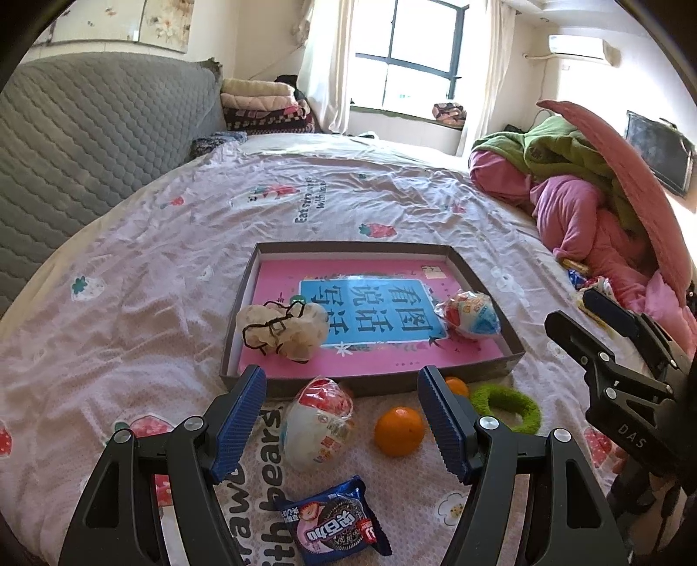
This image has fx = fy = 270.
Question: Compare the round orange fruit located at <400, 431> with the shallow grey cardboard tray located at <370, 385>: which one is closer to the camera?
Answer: round orange fruit

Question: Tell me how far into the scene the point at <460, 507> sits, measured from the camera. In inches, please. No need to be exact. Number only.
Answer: 6

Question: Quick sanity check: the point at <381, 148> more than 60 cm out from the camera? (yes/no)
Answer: Yes.

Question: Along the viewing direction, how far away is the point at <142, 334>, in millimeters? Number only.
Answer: 249

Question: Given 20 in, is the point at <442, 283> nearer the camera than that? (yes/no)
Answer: Yes.

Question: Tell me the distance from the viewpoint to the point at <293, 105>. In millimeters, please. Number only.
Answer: 1451

